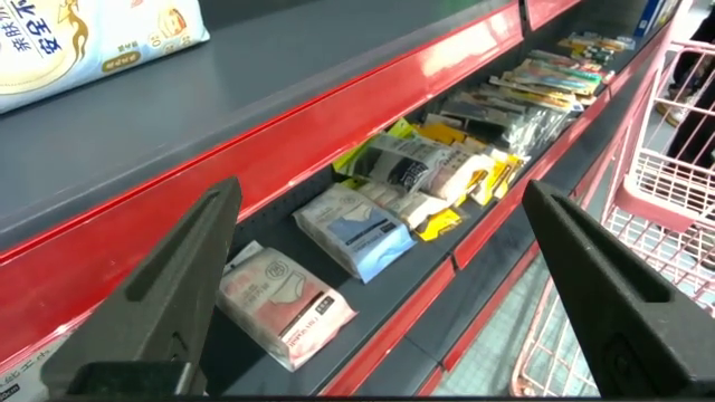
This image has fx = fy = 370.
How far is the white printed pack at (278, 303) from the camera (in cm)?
54.2
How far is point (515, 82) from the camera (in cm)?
102.5
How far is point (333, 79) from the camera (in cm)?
22.9
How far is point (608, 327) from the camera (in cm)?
8.2
